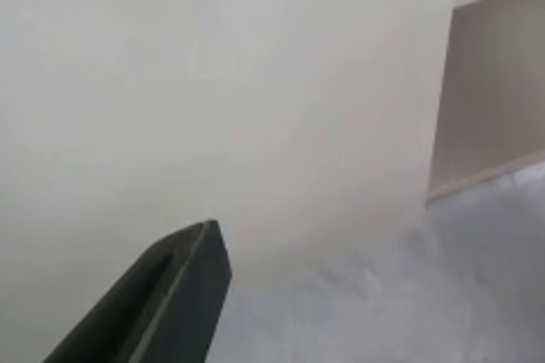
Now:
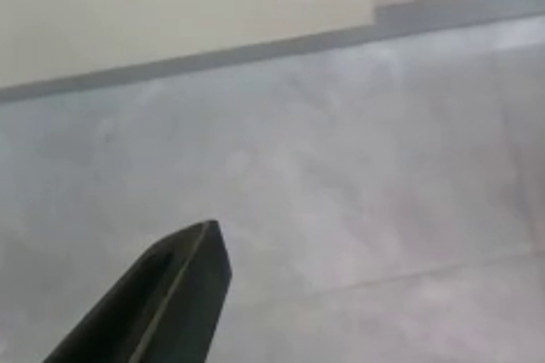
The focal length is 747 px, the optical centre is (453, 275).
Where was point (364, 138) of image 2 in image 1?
[412, 322]
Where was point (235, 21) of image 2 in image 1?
[280, 259]
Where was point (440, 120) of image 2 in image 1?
[486, 287]
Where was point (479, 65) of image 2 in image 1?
[513, 219]
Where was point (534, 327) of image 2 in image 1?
out of view
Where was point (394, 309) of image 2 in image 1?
out of view
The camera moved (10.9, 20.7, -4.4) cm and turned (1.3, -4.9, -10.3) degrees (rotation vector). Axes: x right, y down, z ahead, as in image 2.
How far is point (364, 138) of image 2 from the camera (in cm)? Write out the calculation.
In image 1: (412, 322)
Lens distortion: small
Without the rotation = (412, 322) rotated by (-1.3, 4.9, 10.3) degrees = (466, 337)
Parallax in y = 337 − 138 = 199 px
Pixels from centre = 337 − 275 = 62 px
Depth = (focal length × move down − pixels from centre × move ahead) ÷ parallax = (747 × 20.7 − 62 × (-4.4)) ÷ 199 = (15462.9 − (-272.8)) ÷ 199 = 15735.7 ÷ 199 = 79.1 cm
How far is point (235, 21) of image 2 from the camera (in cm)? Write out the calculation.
In image 1: (280, 259)
Lens distortion: small
Without the rotation = (280, 259) rotated by (-1.3, 4.9, 10.3) degrees = (350, 251)
Parallax in y = 251 − 21 = 230 px
Pixels from centre = 251 − 275 = -24 px
Depth = (focal length × move down − pixels from centre × move ahead) ÷ parallax = (747 × 20.7 − (-24) × (-4.4)) ÷ 230 = (15462.9 − 105.6) ÷ 230 = 15357.3 ÷ 230 = 66.8 cm
